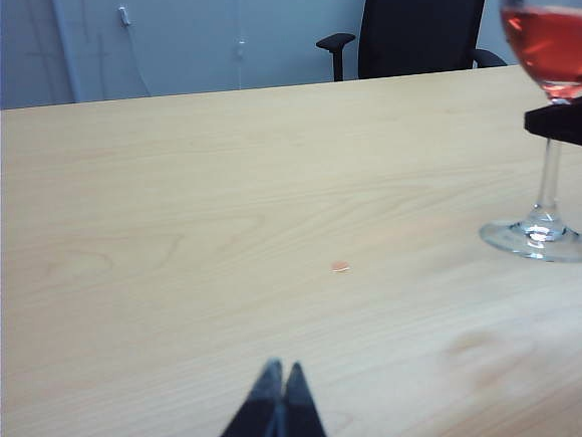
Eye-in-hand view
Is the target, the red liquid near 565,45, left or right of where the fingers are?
Right, no doubt.
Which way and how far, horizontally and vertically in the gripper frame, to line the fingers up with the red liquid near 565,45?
It's 12.6 cm right and 3.4 cm up in the gripper's frame.
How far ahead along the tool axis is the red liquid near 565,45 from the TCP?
Around 17.5 cm to go.
